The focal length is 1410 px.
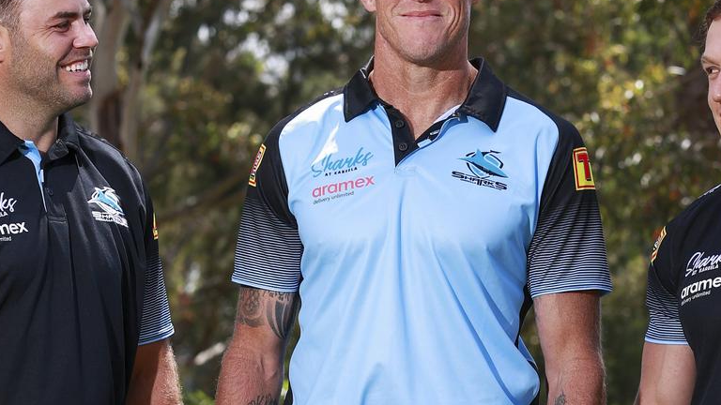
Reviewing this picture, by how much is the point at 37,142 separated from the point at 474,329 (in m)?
1.56

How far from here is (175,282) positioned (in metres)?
22.3

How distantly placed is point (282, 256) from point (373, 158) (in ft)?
1.45

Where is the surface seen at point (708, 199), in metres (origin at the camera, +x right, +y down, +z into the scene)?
(1.09, -0.01, 4.39)

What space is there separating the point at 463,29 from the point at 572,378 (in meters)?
1.11

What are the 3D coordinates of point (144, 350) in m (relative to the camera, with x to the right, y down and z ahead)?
(-0.73, 0.50, 4.80)

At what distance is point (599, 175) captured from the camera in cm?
1127

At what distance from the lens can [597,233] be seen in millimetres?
4149

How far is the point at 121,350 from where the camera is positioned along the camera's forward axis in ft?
14.8

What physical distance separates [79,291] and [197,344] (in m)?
15.7

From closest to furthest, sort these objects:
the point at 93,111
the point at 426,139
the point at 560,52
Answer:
the point at 426,139
the point at 93,111
the point at 560,52

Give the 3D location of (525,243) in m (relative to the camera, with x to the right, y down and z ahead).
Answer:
(0.49, 0.12, 4.15)

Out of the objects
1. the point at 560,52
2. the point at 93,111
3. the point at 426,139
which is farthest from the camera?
the point at 560,52

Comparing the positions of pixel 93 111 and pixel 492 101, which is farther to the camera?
pixel 93 111

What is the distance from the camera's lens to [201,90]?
19182 mm

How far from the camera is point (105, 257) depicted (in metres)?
4.47

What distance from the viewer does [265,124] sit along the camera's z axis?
20.0 metres

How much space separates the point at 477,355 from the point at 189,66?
657 inches

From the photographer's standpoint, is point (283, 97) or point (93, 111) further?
point (283, 97)

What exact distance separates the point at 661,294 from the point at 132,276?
1.71 meters

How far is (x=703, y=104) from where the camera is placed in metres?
12.0

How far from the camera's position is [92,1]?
13991 millimetres

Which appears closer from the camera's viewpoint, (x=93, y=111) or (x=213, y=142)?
(x=93, y=111)
